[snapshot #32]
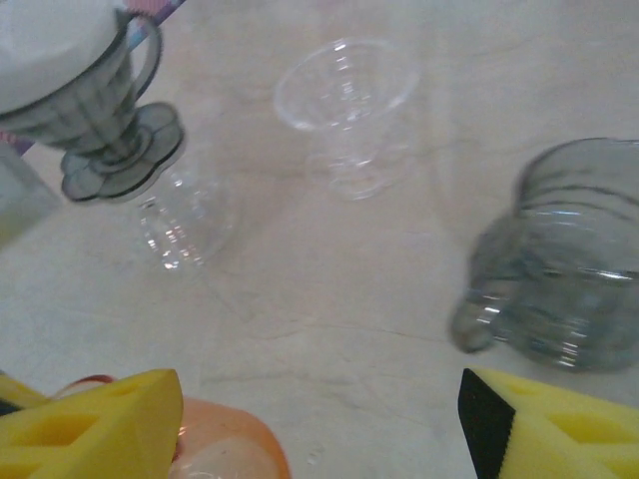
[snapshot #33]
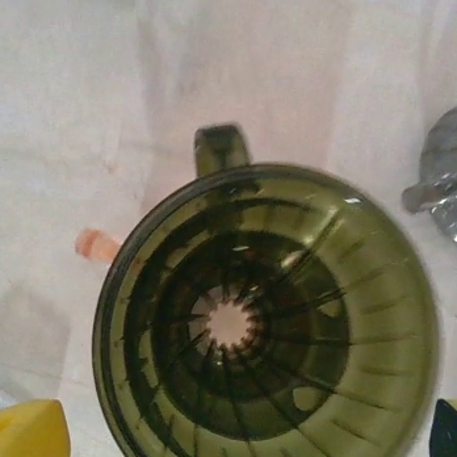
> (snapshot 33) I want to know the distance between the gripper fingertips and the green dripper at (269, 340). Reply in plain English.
About 122 mm from the green dripper at (269, 340).
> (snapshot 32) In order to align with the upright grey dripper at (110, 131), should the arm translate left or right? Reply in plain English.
Looks like left.
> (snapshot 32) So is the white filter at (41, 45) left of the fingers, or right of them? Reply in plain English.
Left, as far as I can tell.
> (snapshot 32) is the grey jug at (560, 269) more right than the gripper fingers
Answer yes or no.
Yes
